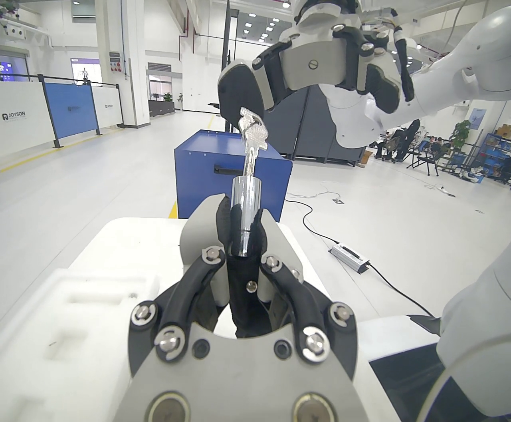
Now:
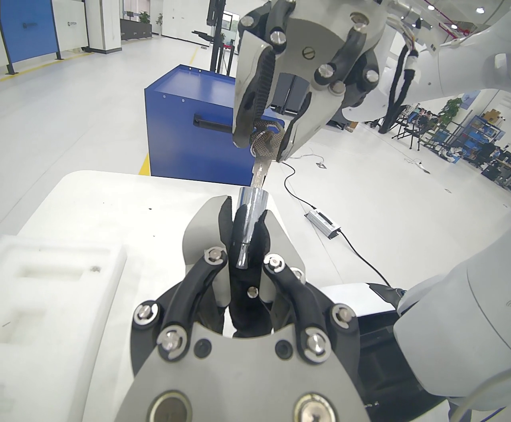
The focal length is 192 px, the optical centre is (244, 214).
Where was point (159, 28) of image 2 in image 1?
[180, 104]
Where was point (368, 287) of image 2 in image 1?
[409, 319]
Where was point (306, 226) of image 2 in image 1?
[332, 262]
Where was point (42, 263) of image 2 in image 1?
[87, 291]
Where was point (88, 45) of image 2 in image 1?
[122, 122]
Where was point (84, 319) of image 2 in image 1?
[122, 339]
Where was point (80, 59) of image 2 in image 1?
[116, 134]
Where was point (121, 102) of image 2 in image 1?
[150, 165]
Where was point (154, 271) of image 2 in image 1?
hidden
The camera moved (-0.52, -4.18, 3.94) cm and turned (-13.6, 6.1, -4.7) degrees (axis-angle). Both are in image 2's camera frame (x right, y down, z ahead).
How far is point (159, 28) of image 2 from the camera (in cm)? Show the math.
Same point in image 1: (180, 104)
Lens distortion: too large to triangulate
Depth ~ 541.6 cm
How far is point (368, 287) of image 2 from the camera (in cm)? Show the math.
Same point in image 1: (409, 319)
Lens distortion: too large to triangulate
Depth ~ 79.9 cm
